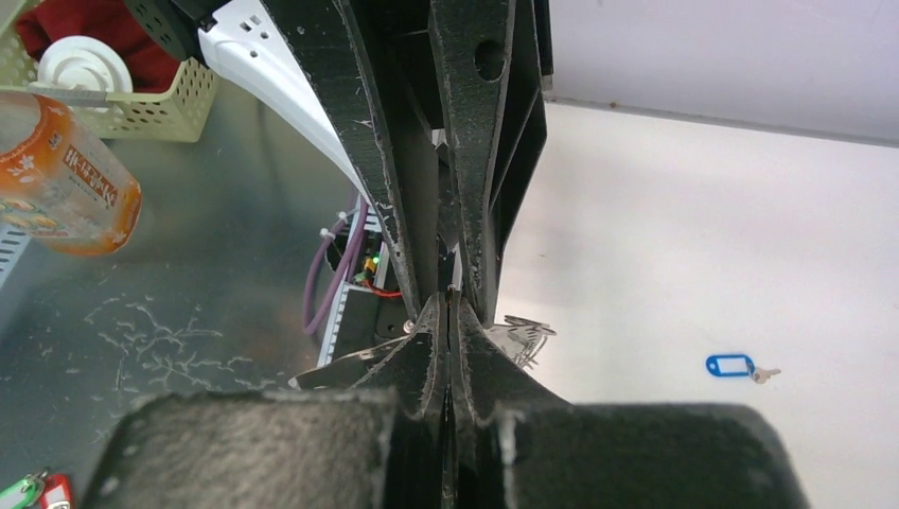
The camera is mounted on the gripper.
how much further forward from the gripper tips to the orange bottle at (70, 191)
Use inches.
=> About 8.4 in.
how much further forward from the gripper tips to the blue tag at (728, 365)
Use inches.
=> About 4.8 in.
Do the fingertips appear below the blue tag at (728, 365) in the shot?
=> No.
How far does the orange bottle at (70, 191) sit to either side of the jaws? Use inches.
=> About 13.2 in left.
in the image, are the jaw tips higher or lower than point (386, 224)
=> The jaw tips are lower in the image.
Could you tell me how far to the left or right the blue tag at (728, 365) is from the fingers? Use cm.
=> Roughly 28.3 cm right for the blue tag at (728, 365).
